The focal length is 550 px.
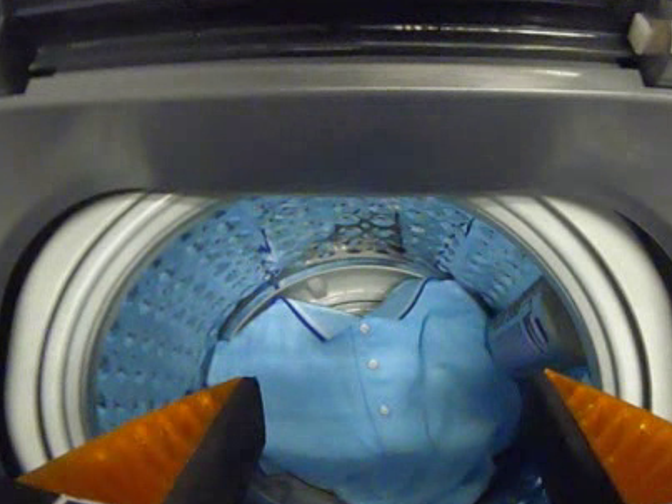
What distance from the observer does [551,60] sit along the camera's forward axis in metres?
0.119

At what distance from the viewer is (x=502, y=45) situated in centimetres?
12.4

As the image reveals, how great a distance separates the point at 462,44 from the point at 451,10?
0.034 feet

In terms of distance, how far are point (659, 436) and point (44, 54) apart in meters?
0.205

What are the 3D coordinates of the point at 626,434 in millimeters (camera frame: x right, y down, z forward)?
(67, 53, 112)

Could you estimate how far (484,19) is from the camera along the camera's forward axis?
0.402 feet

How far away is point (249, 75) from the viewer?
0.121 metres

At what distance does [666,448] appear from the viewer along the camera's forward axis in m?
0.101

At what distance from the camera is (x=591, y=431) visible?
117 millimetres

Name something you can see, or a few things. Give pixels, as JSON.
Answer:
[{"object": "blue shirt", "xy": [371, 406]}, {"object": "drum", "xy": [152, 322]}, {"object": "washer", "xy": [354, 131]}]

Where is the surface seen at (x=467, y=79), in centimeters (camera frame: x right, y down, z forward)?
(3.0, -4.5, 11.6)

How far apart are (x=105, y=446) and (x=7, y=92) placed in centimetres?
11.0

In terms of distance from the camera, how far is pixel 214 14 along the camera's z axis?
0.132 metres

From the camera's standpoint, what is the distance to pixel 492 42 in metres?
0.124

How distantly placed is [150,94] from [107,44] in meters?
0.035
